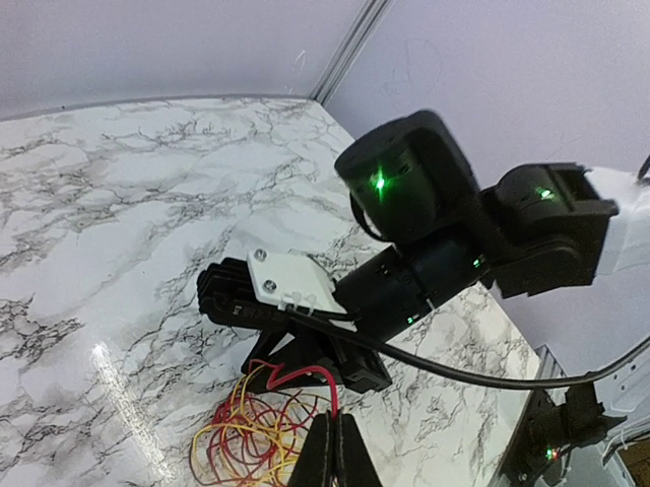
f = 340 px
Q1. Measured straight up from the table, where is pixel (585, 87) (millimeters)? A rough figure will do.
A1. 365 millimeters

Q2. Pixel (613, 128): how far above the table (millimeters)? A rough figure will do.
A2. 350 millimeters

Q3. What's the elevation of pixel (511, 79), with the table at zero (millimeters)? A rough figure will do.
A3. 284 millimeters

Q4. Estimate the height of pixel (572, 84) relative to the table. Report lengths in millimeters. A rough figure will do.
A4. 352 millimeters

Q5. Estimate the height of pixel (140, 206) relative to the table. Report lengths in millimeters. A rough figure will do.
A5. 0 millimeters

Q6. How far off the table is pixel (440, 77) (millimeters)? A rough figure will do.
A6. 199 millimeters

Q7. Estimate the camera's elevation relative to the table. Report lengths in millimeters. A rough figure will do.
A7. 288 millimeters

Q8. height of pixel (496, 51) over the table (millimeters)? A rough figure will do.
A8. 306 millimeters

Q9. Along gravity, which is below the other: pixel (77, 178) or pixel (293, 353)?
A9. pixel (77, 178)

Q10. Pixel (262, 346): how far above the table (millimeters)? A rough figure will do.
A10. 54 millimeters

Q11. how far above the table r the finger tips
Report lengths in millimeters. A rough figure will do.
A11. 196 millimeters

